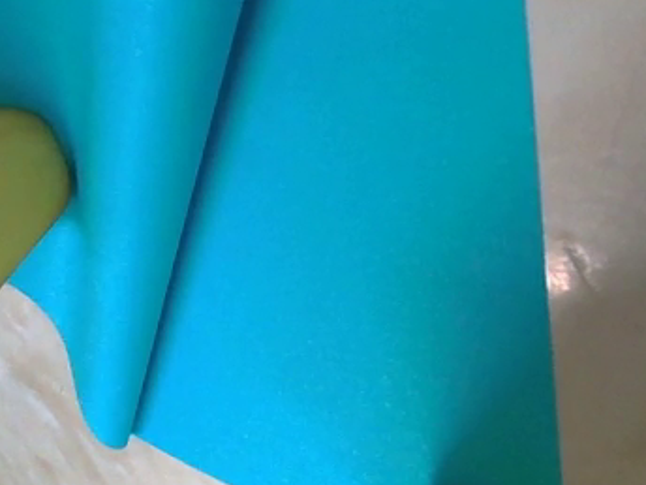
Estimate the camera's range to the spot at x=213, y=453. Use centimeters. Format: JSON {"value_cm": 13.0}
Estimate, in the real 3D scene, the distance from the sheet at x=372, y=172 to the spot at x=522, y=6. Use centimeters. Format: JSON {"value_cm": 2.5}
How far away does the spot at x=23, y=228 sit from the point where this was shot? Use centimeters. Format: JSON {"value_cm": 10.8}
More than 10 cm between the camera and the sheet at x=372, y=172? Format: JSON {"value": false}
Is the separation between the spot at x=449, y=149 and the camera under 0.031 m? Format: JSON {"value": false}
